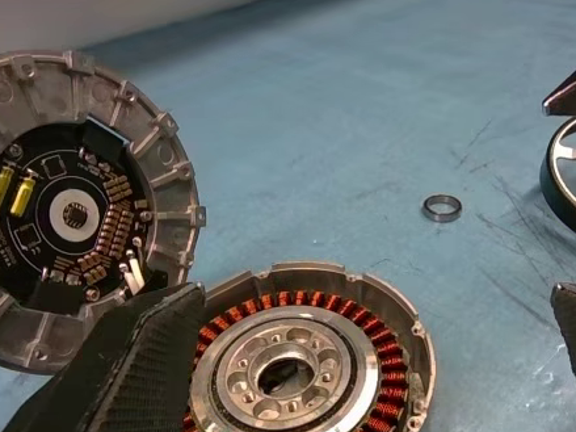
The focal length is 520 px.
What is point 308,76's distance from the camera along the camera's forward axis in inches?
17.09

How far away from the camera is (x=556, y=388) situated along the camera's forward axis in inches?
6.94

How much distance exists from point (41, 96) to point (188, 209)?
0.201 feet

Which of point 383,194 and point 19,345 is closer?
point 19,345

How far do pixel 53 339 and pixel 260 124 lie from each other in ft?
0.824

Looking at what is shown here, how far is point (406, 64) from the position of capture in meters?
0.434

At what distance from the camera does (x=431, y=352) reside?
15.9 centimetres

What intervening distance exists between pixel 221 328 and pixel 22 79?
0.322 feet

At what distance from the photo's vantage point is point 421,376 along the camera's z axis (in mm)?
162

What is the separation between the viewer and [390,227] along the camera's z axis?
268 millimetres

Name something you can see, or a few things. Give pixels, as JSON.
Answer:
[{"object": "tiny black ring", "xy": [444, 208]}]

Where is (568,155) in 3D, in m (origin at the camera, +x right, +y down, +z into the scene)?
(0.139, -0.030, 0.249)

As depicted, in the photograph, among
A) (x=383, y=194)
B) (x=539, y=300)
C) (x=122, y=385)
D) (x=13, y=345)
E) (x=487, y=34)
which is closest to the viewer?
(x=122, y=385)

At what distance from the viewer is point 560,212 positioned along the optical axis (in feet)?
0.786

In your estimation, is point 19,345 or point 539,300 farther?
point 539,300

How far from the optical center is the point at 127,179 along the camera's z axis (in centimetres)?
17.9

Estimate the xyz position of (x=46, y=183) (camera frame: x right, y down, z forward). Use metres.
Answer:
(-0.069, -0.009, 0.156)
